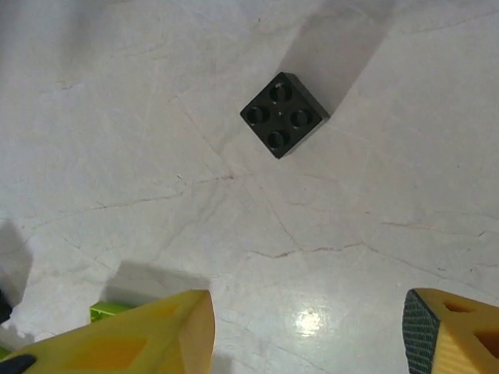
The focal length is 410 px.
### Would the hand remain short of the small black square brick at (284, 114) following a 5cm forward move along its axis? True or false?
True

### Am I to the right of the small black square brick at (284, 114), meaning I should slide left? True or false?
True

